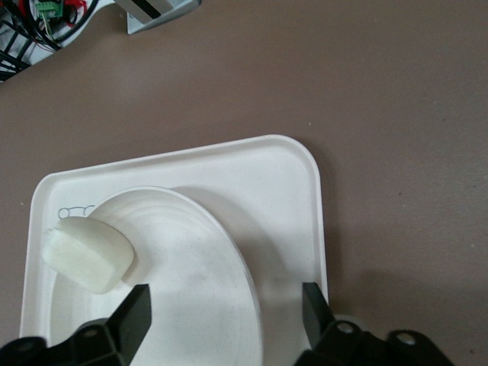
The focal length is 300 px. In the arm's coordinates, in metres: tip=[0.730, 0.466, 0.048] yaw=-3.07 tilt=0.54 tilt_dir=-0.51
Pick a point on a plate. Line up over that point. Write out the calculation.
Plate: at (191, 268)
Where the gripper would land: (247, 284)
Gap right in the picture ≈ -0.049 m
Gap up in the picture ≈ 0.007 m
Picture right, in the arm's axes = (cos(yaw), sin(yaw)) = (cos(-3.07), sin(-3.07)) = (-0.997, -0.072)
Picture up, in the arm's axes = (-sin(yaw), cos(yaw)) = (0.072, -0.997)
Move = gap right × picture right + gap up × picture up = -0.049 × (-0.997, -0.072) + 0.007 × (0.072, -0.997) = (0.049, -0.003) m
Target = tip + move = (0.730, 0.466) + (0.049, -0.003) = (0.779, 0.463) m
Distance to move = √(0.049² + (-0.003)²) = 0.049 m
Lined up to begin with (within 0.02 m)? 0.049 ≥ 0.02, so no
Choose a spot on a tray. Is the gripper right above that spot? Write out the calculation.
Tray: at (282, 191)
Where the gripper would land: (247, 284)
Gap right in the picture ≈ 0.021 m
Gap up in the picture ≈ 0.060 m
Picture right, in the arm's axes = (cos(yaw), sin(yaw)) = (cos(-3.07), sin(-3.07)) = (-0.997, -0.072)
Picture up, in the arm's axes = (-sin(yaw), cos(yaw)) = (0.072, -0.997)
Move = gap right × picture right + gap up × picture up = 0.021 × (-0.997, -0.072) + 0.060 × (0.072, -0.997) = (-0.017, -0.061) m
Target = tip + move = (0.730, 0.466) + (-0.017, -0.061) = (0.713, 0.405) m
Distance to move = √((-0.017)² + (-0.061)²) = 0.063 m
Lined up (within 0.02 m)? 0.063 ≥ 0.02, so no
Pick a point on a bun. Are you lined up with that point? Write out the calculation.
Bun: at (88, 256)
Where the gripper would land: (247, 284)
Gap right in the picture ≈ -0.108 m
Gap up in the picture ≈ 0.018 m
Picture right, in the arm's axes = (cos(yaw), sin(yaw)) = (cos(-3.07), sin(-3.07)) = (-0.997, -0.072)
Picture up, in the arm's axes = (-sin(yaw), cos(yaw)) = (0.072, -0.997)
Move = gap right × picture right + gap up × picture up = -0.108 × (-0.997, -0.072) + 0.018 × (0.072, -0.997) = (0.109, -0.010) m
Target = tip + move = (0.730, 0.466) + (0.109, -0.010) = (0.839, 0.456) m
Distance to move = √(0.109² + (-0.010)²) = 0.109 m
Lined up (within 0.02 m)? 0.109 ≥ 0.02, so no
